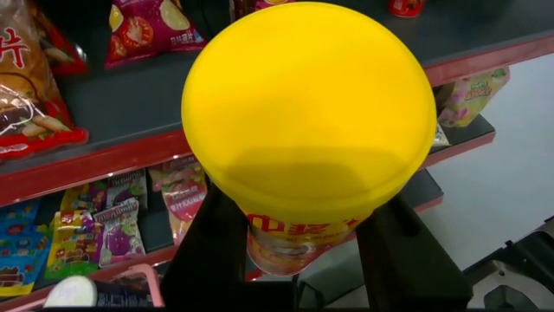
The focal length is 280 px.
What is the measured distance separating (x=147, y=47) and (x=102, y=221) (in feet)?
1.57

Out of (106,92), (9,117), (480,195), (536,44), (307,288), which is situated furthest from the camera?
(480,195)

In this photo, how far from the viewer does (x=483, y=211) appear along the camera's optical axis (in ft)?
4.60

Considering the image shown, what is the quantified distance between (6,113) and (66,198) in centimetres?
51.4

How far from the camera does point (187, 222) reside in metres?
0.72

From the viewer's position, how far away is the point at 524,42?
52.4 centimetres

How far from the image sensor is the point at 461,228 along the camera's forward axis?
1.34 meters

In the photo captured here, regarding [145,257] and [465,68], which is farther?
[145,257]

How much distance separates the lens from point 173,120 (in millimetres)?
385

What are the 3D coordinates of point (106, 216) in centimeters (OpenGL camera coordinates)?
(-43.0, -13.5, -70.9)

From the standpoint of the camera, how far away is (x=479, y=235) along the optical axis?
1.34 meters

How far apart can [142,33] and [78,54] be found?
121 millimetres

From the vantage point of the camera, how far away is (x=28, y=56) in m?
0.35

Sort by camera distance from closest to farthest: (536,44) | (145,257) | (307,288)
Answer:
(536,44)
(145,257)
(307,288)

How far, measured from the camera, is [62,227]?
70.5 centimetres

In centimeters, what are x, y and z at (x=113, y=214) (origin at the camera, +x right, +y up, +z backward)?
(-41.2, -13.1, -70.8)

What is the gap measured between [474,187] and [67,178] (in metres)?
1.71

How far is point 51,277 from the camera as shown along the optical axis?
2.142 ft

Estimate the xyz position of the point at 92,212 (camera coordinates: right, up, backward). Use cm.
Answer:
(-48.0, -13.0, -72.7)

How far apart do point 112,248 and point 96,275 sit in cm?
6.4

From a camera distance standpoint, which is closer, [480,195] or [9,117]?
[9,117]

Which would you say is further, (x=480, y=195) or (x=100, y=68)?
(x=480, y=195)

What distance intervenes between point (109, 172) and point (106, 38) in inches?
10.58
